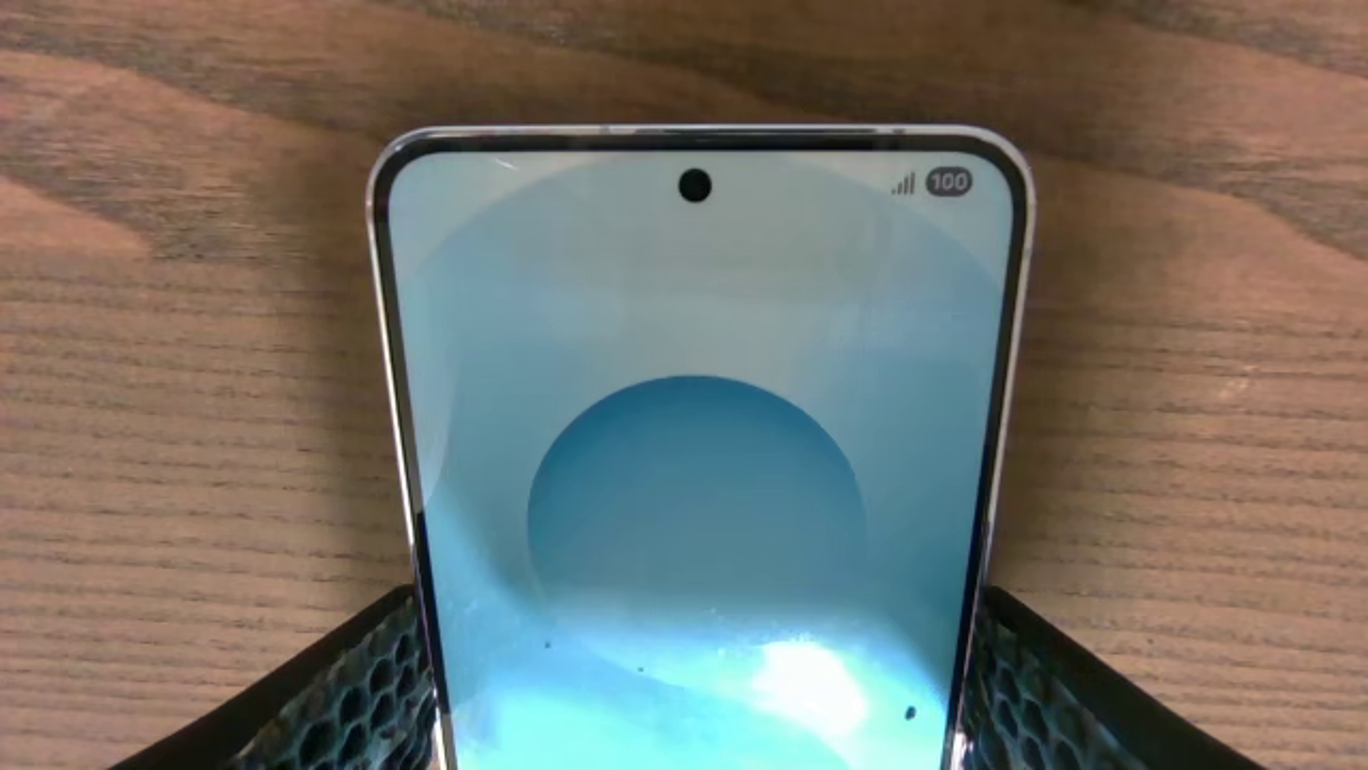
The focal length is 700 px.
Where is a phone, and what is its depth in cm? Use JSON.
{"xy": [700, 309], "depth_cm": 7.3}
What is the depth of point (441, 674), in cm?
8.9
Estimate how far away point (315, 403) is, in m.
0.09
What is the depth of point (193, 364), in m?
0.09
